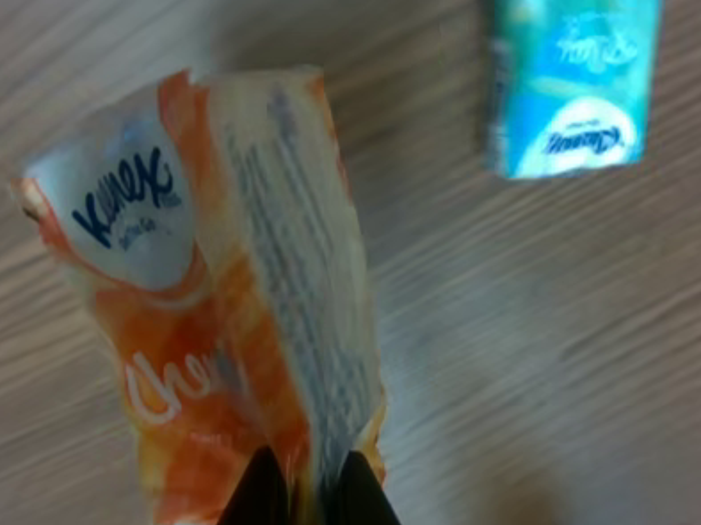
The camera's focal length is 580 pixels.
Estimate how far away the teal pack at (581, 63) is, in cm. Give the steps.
Real size ≈ 5.2 cm
Endpoints: (496, 59), (654, 67)
Size in the image = √((654 − 496)² + (67 − 59)²) = 158 px
Distance = focal length × real size ÷ size in the image = 580 × 5.2 ÷ 158 = 19.1 cm
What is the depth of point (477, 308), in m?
0.261
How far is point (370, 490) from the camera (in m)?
0.076
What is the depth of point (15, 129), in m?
0.215
